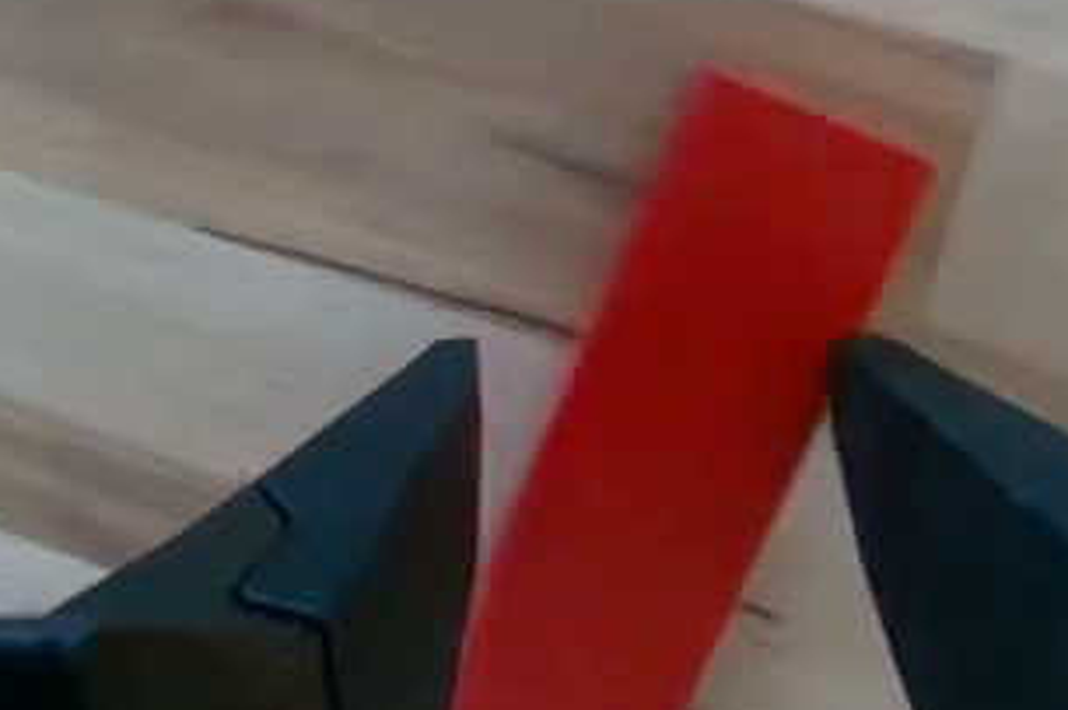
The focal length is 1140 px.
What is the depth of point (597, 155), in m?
0.13
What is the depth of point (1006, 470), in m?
0.08
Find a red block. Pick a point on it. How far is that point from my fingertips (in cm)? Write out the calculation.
Where the fingertips would meet: at (672, 382), depth ≈ 10.9 cm
Red block: at (782, 197), depth ≈ 11.1 cm
Forward = object depth − fingertip depth = 11.1 − 10.9 = 0.2 cm
Right of the fingertips ≈ 1.1 cm
Down from the fingertips ≈ -1.8 cm
Straight-line distance = √(forward² + right² + down²) = √(0.2² + 1.1² + (-1.8)²) = 2.1 cm
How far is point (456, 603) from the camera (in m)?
0.09
